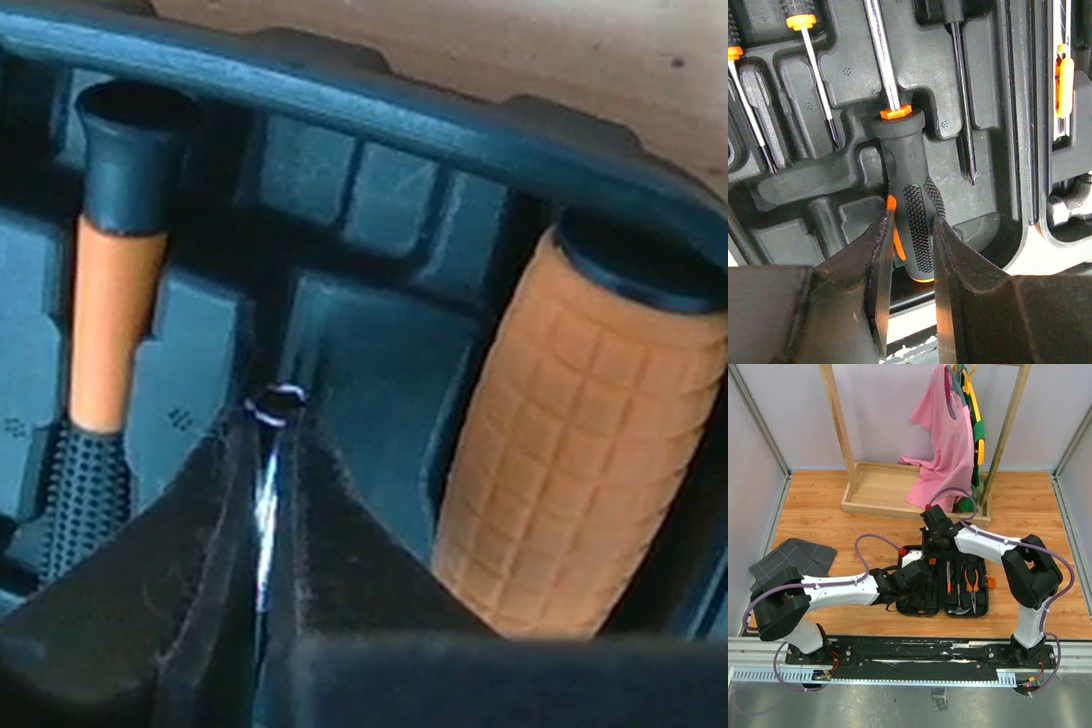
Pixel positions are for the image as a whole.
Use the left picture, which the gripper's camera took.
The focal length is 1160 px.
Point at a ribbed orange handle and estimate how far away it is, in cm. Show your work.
Position in the image: (583, 429)
Edges: (474, 393), (685, 475)
Apparent span = √((685 - 474)² + (475 - 393)²) = 226 px
Actual span ≈ 2.6 cm
Distance = focal length × actual span / apparent span = 1160 × 2.6 / 226 = 13.3 cm
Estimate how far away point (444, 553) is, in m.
0.15
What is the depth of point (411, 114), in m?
0.12
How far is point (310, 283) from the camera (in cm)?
15.3
